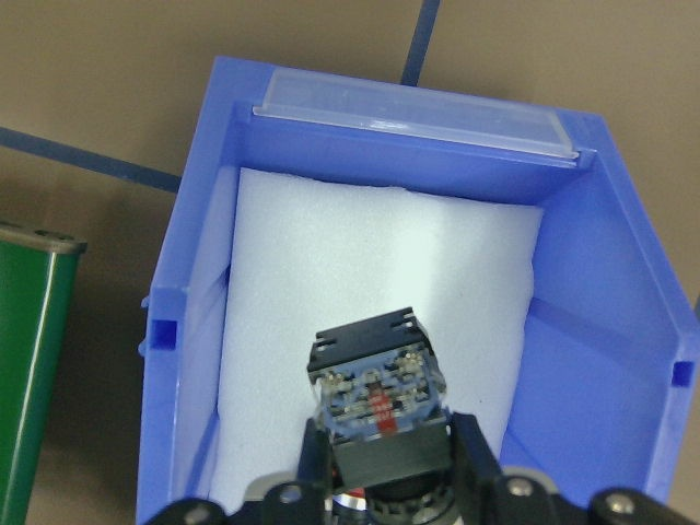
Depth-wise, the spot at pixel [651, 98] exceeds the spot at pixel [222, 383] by 4cm.
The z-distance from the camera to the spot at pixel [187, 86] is 28cm.
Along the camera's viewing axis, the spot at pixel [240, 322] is 27cm out.
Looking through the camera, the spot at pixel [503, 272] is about 29cm away.
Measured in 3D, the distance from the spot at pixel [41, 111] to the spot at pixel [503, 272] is 27cm.
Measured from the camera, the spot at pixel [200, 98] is 29cm away.
